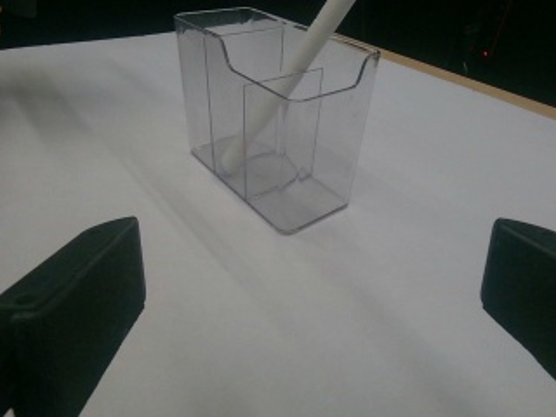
Q: Which is closer to where the photo was taken from, point (119, 171) or point (115, 376)?
1. point (119, 171) 2. point (115, 376)
A: 2. point (115, 376)
Q: Which is closer to where the photo was taken from, point (549, 28) or point (412, 70)?
1. point (549, 28) 2. point (412, 70)
A: 2. point (412, 70)
Q: 30 centimeters — is point (341, 101) closer than that to the camera?
1. No 2. Yes
A: 2. Yes
Q: So how far away from us is point (165, 296) in this picture?
1. 38.4 centimeters 2. 19.0 centimeters
A: 2. 19.0 centimeters
Q: Straight-line distance, point (412, 70) to point (205, 254)?
1. 22.1 centimeters 2. 11.8 centimeters 3. 41.6 centimeters
A: 3. 41.6 centimeters
Q: Any idea how far point (341, 101) is from point (119, 171)?
1. 6.4 centimeters 2. 10.5 centimeters 3. 17.3 centimeters
A: 3. 17.3 centimeters
Q: Can you estimate how far point (549, 28) is from point (115, 376)?
1. 390.1 centimeters 2. 225.7 centimeters
A: 2. 225.7 centimeters
